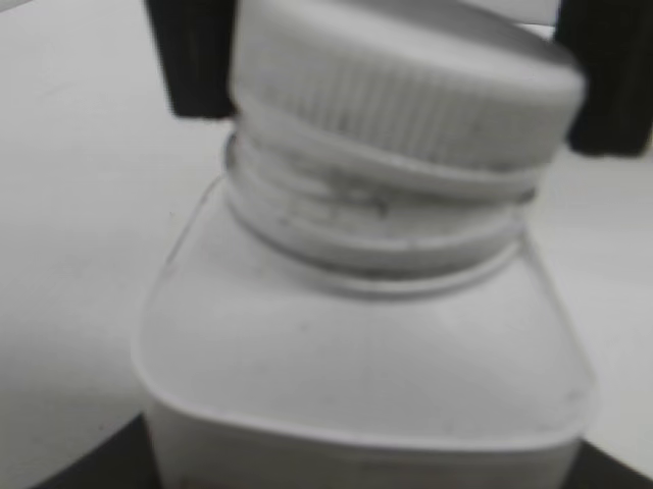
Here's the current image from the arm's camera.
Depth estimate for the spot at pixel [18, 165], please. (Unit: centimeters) 26.3
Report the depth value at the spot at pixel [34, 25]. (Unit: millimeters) 442
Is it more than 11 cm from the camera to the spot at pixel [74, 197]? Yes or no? yes
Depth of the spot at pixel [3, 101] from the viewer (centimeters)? 32.1
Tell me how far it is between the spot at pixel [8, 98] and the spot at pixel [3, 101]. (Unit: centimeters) 0.6
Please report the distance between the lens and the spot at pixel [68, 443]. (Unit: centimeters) 14.7
